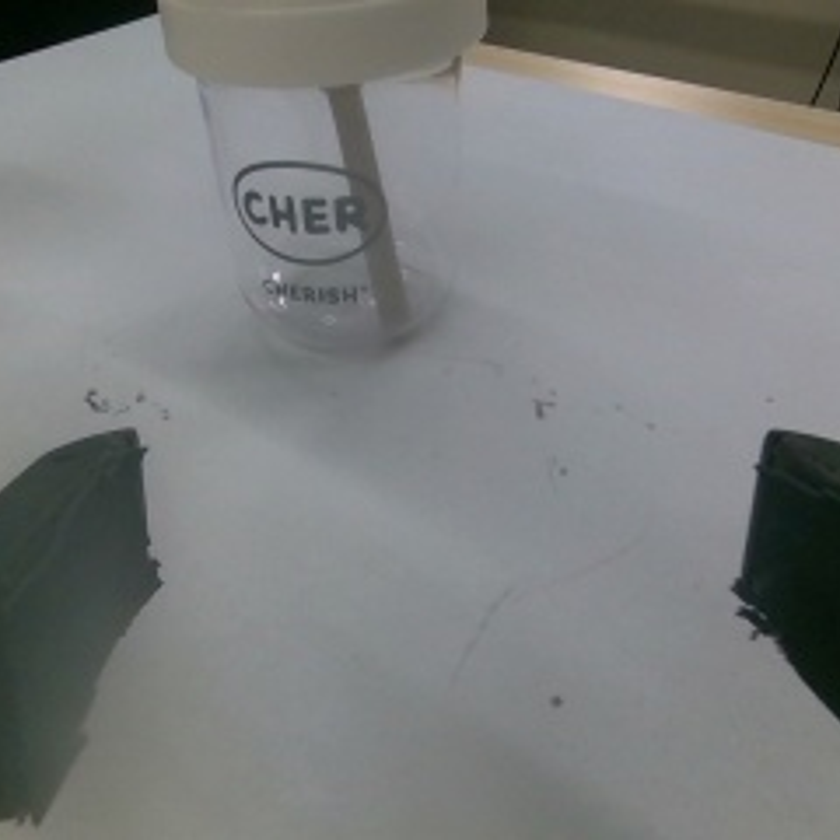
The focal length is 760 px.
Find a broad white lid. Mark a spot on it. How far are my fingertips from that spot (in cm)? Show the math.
Where the fingertips would meet: at (437, 463), depth ~ 11.2 cm
Broad white lid: at (239, 43), depth ~ 17.0 cm
Ahead = object depth - fingertip depth = 17.0 - 11.2 = 5.8 cm
Right of the fingertips ~ -4.0 cm
Down from the fingertips ~ -9.1 cm
Distance = sqrt(ahead**2 + right**2 + down**2) = sqrt(5.8**2 + (-4.0)**2 + (-9.1)**2) = 11.5 cm
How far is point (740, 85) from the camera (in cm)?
133.7
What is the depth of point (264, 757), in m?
0.14
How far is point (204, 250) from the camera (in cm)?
29.2
